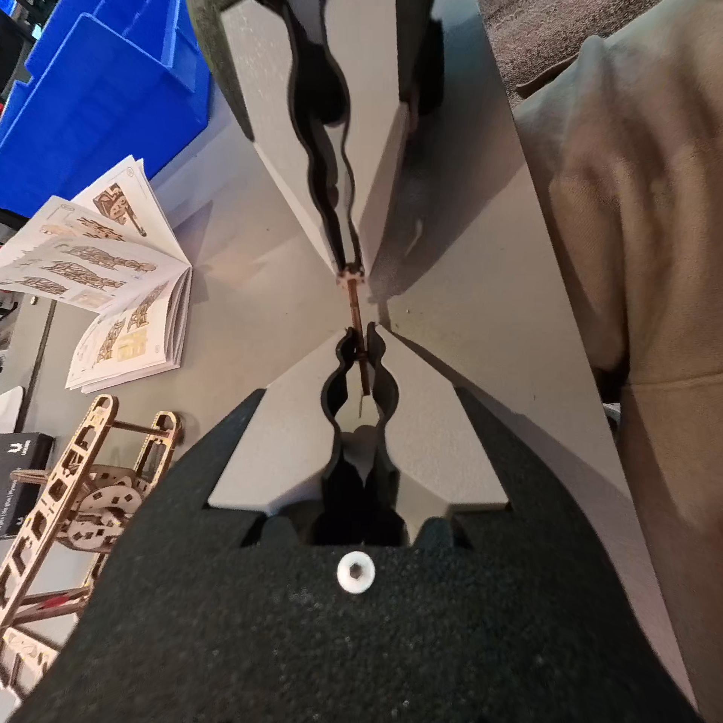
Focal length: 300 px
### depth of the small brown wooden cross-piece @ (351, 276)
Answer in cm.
14.3 centimeters

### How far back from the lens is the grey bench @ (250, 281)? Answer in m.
0.218 meters

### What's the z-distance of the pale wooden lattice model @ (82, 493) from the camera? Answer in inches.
7.0 inches

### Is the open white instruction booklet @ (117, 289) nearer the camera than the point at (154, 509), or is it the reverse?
the point at (154, 509)

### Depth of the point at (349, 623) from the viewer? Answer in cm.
4.4 centimeters

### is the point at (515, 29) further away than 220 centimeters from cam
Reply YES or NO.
NO

